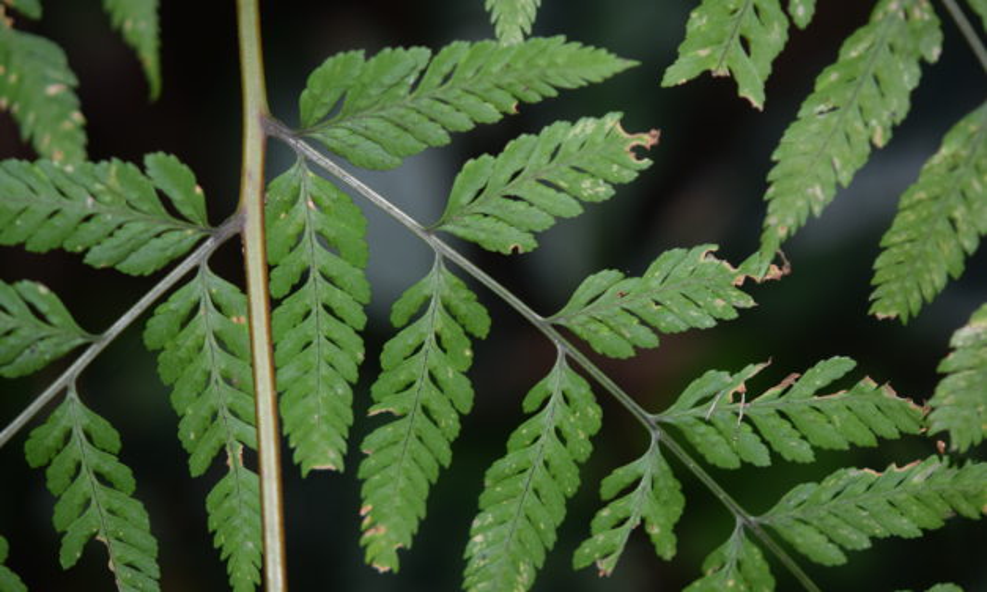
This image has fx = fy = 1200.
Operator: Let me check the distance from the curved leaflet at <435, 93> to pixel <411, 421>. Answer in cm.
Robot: The distance is about 6.2 cm.
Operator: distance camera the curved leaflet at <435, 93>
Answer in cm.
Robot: The curved leaflet at <435, 93> sits about 22.6 cm away.
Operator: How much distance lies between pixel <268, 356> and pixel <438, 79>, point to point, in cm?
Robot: It comes to 6.1 cm.
